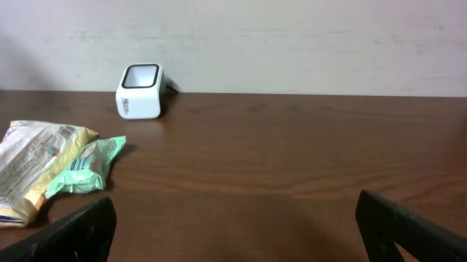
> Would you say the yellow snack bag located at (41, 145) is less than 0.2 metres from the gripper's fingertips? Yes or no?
No
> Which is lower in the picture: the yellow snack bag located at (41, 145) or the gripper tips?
The gripper tips
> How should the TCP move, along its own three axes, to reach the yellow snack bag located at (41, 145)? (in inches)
Left by 10.6 inches; down by 3.4 inches; forward by 8.6 inches
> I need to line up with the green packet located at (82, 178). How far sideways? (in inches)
Left by 7.7 inches
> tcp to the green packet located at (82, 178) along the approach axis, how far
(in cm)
17.7 centimetres
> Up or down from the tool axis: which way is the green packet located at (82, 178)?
Down
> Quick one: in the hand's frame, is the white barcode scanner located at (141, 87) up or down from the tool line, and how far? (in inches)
Down by 1.9 inches
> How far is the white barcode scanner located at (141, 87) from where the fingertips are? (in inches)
17.4 inches
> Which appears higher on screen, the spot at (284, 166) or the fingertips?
The spot at (284, 166)
